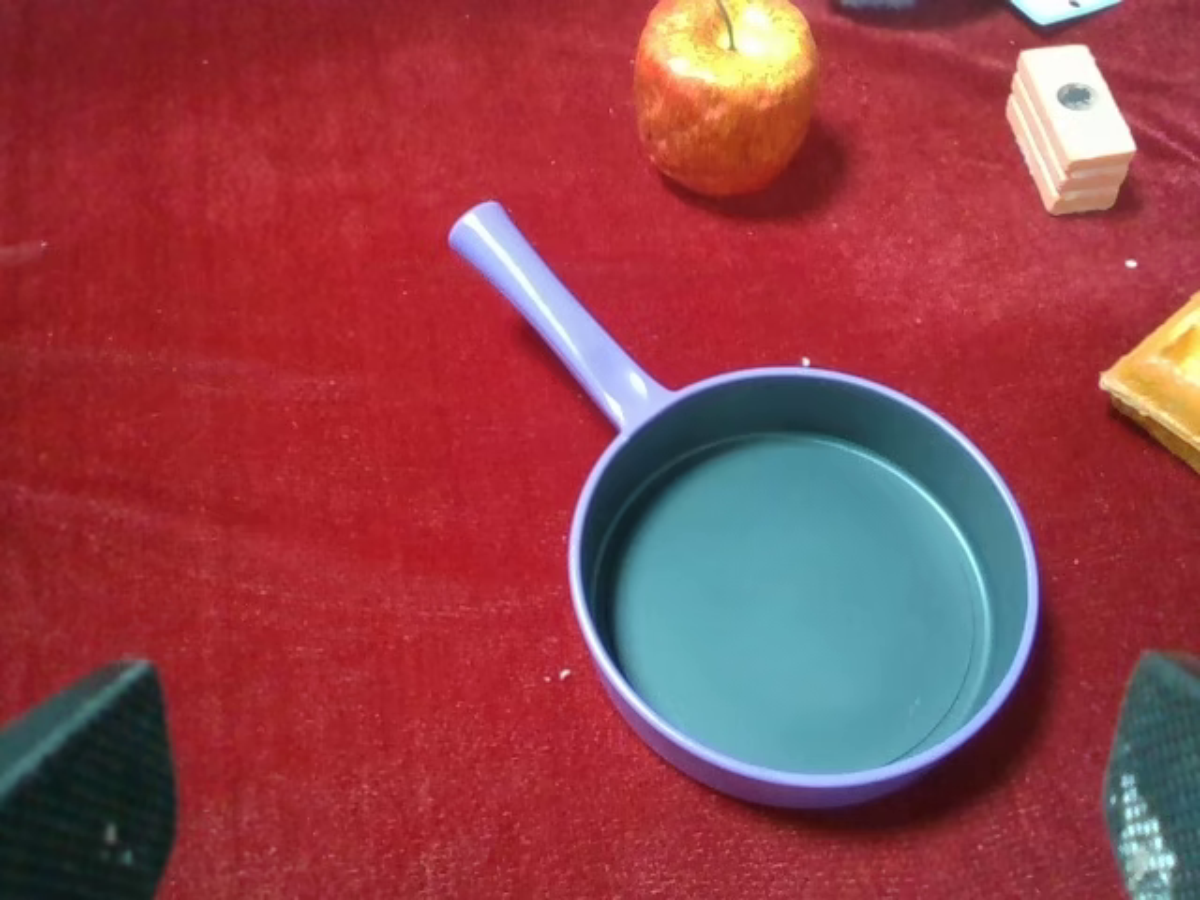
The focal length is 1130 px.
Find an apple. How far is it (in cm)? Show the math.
Pixel: (726, 70)
Edges: (634, 98), (814, 98)
Size in the image = 814 - 634 = 180 px
True size ≈ 7.1 cm
Depth = focal length * true size / size in the image = 1130 * 7.1 / 180 = 44.6 cm
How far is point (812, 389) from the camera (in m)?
0.395
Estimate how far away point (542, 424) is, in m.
0.427
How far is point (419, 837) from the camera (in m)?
0.350
